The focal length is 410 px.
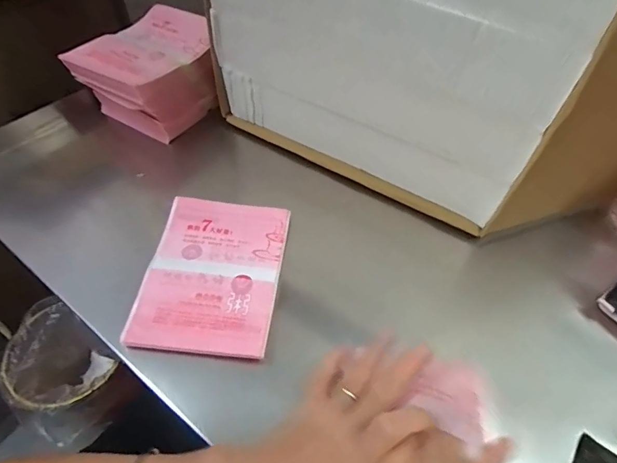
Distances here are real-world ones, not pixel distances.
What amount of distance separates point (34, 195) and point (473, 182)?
23.80 inches

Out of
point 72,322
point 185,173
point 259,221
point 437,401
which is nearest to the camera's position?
point 437,401

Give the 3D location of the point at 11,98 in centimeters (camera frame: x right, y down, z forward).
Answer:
(-43.1, -19.2, 59.6)

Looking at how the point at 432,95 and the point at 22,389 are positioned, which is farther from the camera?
the point at 22,389

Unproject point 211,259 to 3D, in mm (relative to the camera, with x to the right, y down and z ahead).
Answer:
(-97, 28, 409)

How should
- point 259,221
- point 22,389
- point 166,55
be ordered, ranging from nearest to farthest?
1. point 259,221
2. point 166,55
3. point 22,389

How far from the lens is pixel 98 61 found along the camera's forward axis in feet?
1.559

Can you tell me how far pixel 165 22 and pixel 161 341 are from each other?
1.353 ft

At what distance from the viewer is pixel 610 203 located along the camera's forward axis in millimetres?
473

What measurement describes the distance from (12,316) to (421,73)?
0.977 m

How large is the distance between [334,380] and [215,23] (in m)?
0.386

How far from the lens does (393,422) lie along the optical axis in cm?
26.3

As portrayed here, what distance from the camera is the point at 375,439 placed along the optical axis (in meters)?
0.259

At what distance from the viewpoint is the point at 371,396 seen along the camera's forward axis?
28.9cm

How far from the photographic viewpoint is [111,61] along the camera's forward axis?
1.547 ft

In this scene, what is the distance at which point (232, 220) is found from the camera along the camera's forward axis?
0.435 meters

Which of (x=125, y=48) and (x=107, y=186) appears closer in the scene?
(x=125, y=48)

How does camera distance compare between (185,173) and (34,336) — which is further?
(34,336)

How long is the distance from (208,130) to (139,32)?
0.504 feet

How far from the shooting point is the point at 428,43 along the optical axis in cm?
39.0

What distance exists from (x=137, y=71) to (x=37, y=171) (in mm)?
215

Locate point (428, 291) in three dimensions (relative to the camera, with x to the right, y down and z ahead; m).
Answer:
(0.152, 0.076, 0.519)

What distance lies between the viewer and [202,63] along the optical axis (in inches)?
19.72
